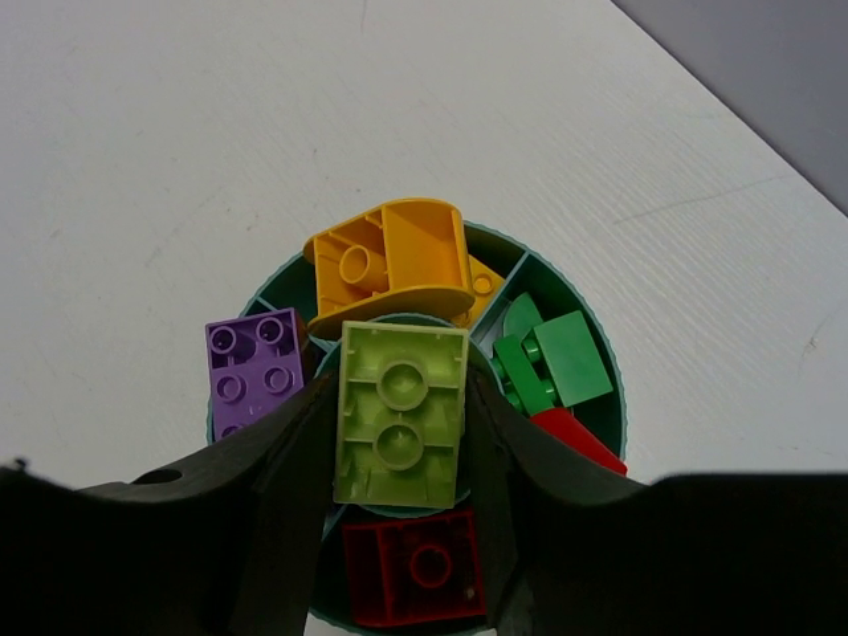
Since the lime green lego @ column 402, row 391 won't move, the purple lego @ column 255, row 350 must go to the right in the image to meet it.
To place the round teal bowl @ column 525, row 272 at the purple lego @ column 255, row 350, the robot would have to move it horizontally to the left in the image.
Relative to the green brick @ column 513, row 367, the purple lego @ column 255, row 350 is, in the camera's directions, 0.090 m left, 0.007 m up and 0.015 m back.
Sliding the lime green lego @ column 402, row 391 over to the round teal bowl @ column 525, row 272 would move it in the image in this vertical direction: up.
